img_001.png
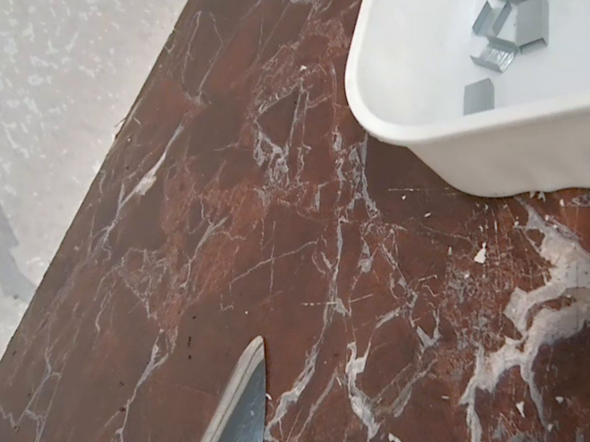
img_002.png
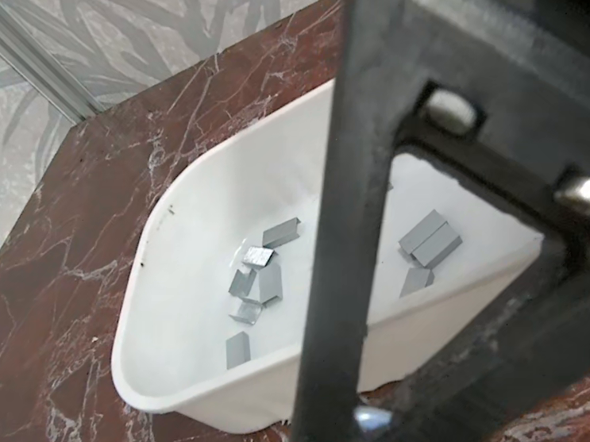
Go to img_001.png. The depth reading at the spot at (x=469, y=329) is 20.8 cm.
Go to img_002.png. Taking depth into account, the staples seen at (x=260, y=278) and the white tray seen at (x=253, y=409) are 10.6 cm apart.
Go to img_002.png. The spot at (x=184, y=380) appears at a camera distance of 29.7 cm.
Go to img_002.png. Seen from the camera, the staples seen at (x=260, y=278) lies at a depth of 34.3 cm.
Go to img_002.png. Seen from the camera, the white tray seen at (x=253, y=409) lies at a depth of 24.8 cm.
